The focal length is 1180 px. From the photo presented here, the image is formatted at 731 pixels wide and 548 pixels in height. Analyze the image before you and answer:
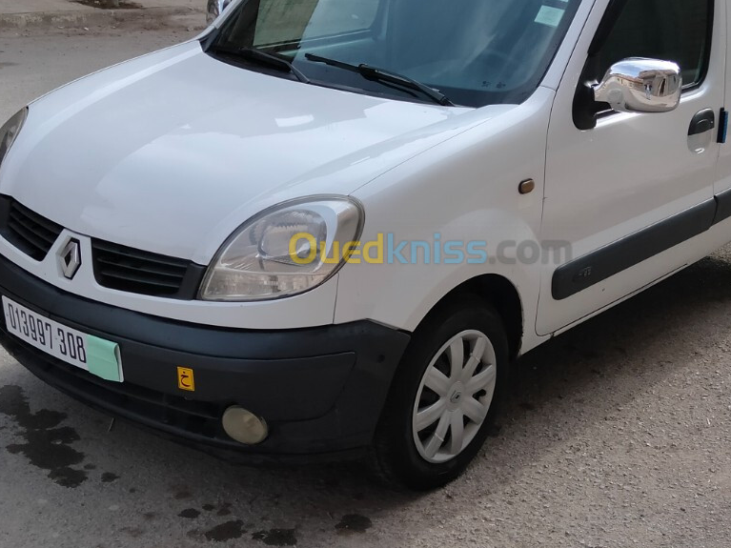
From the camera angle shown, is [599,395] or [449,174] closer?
[449,174]

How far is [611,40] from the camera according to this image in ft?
13.4

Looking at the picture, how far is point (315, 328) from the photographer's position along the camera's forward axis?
3406 mm

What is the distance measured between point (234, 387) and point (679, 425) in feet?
6.57

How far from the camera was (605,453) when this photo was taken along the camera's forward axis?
4.33 meters

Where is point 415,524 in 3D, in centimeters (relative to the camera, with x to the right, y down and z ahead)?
(16, 81, 382)

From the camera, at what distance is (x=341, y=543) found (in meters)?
3.70

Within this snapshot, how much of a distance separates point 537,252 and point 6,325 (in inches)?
69.8

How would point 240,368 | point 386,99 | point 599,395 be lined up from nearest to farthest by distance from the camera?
point 240,368 < point 386,99 < point 599,395

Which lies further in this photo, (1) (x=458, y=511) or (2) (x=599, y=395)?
(2) (x=599, y=395)

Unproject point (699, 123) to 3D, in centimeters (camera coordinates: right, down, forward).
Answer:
(135, -61, 467)

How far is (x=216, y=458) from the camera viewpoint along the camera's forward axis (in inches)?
145

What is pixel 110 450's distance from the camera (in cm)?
417

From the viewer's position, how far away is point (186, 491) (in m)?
3.95

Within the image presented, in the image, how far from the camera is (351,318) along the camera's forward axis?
344 cm

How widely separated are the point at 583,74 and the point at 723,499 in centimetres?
155

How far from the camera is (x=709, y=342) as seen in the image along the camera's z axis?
17.6 feet

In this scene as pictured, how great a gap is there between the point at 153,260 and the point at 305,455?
73cm

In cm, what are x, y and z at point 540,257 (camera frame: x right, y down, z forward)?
(60, -6, 402)

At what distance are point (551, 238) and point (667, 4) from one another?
1.08 metres

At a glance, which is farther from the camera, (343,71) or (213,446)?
(343,71)

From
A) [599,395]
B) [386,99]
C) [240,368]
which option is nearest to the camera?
[240,368]

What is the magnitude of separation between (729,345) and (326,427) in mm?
2559
